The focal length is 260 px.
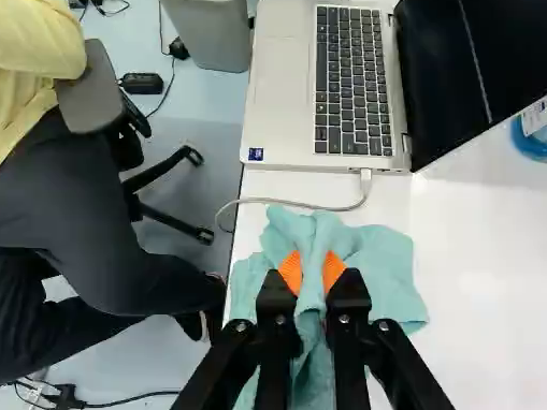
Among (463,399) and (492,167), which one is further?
(492,167)

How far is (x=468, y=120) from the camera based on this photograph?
0.25 meters

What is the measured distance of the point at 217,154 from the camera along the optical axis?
126.7 cm

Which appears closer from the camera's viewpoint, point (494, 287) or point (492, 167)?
point (494, 287)

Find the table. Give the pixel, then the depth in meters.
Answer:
[493, 283], 0.265 meters

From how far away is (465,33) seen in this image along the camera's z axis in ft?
0.89

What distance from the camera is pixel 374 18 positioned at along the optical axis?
1.343 ft

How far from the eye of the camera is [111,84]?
1.626 ft

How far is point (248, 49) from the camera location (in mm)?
1328

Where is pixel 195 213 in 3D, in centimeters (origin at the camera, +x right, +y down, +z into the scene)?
(-33.4, 3.8, 117.5)

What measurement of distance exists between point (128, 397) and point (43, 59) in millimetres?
1052

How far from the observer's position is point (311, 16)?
41.7 cm

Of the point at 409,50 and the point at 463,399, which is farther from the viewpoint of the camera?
the point at 409,50

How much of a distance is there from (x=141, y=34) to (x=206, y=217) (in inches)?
46.68

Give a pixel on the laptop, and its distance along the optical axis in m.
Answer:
(281, 94), 0.366 m

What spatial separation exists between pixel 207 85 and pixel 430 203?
137.9 cm

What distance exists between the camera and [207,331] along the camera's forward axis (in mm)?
932

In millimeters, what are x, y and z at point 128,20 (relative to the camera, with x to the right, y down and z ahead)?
(-826, -1062, 1640)

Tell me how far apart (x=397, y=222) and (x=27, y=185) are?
0.64 metres

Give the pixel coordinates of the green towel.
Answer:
[383,273]
